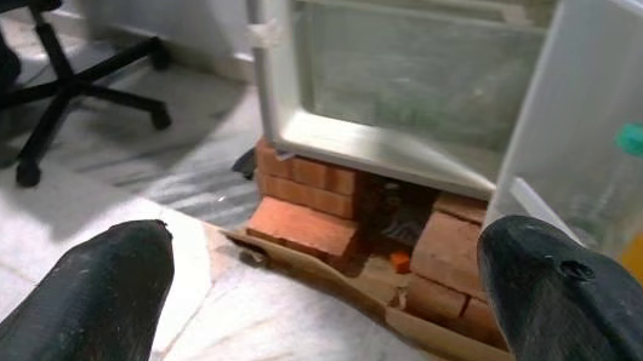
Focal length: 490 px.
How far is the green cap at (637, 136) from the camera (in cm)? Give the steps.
Actual size ≈ 2.6 cm
Opposite edges: (632, 153), (642, 125)
Size in the image = sqrt((642 - 632)^2 + (153 - 125)^2) = 30 px
Distance from the camera = focal length * actual size / size in the image = 490 * 2.6 / 30 = 42.5 cm
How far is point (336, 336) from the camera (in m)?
0.848
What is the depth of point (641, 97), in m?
0.420
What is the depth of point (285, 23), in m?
0.740
